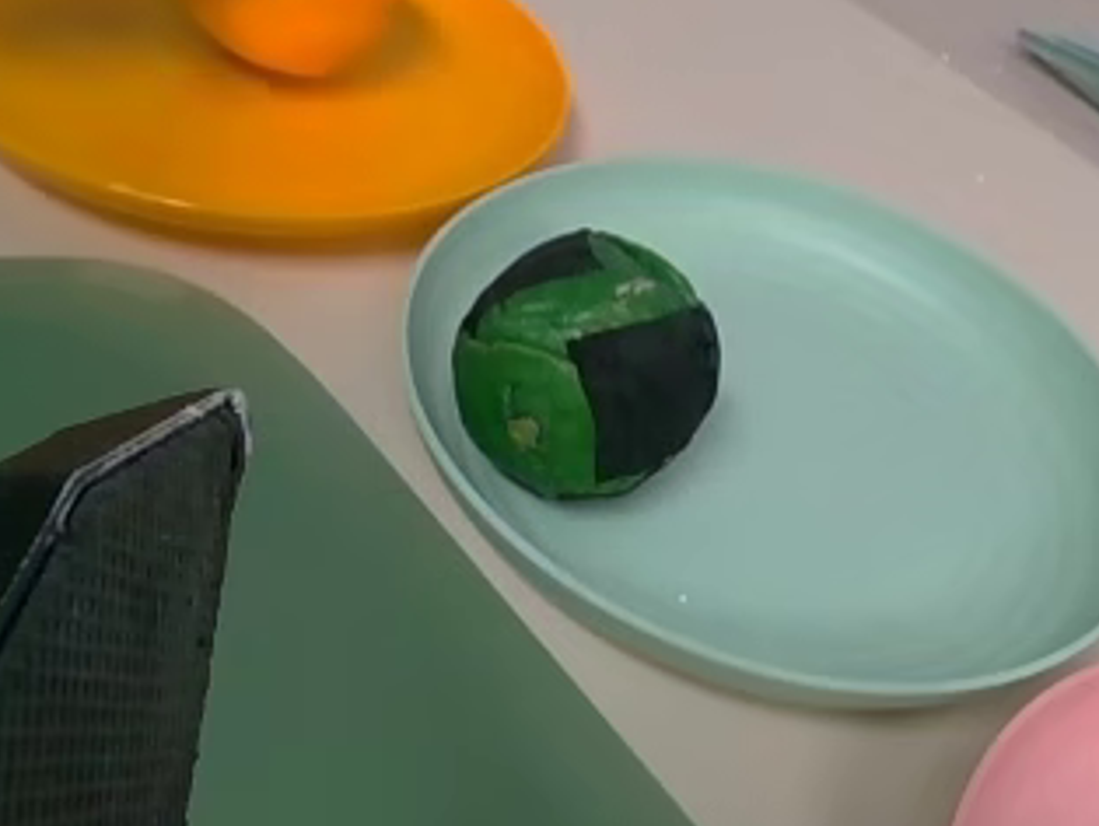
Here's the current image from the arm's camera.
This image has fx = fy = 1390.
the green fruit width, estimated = 6.0 cm
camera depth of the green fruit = 29.9 cm
